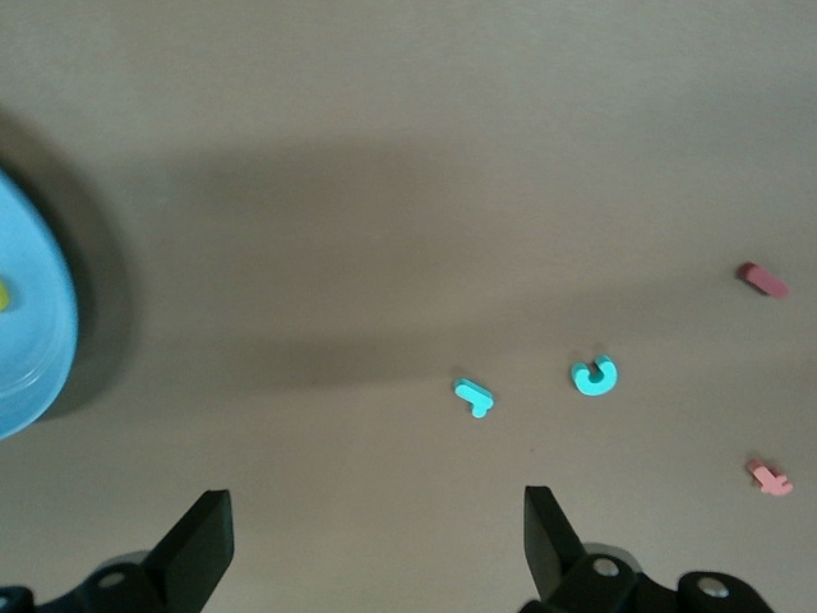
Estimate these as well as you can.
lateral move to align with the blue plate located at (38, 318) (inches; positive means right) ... -7.7
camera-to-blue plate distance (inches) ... 10.7
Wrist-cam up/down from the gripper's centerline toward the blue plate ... up
